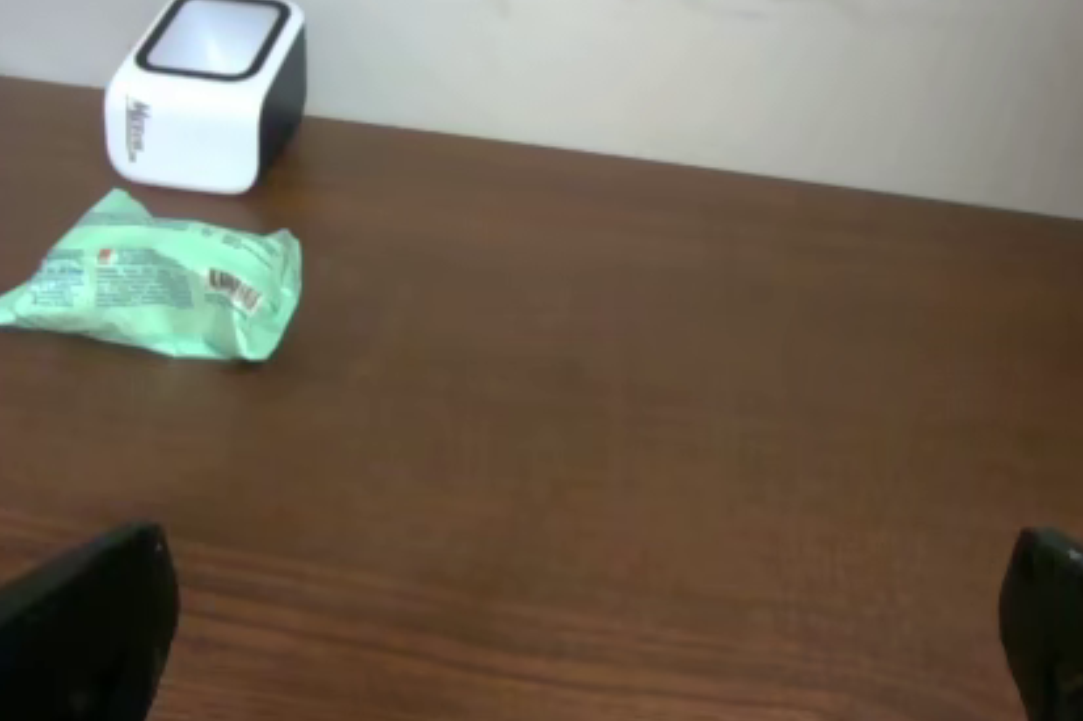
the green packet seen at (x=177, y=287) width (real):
5.3 cm
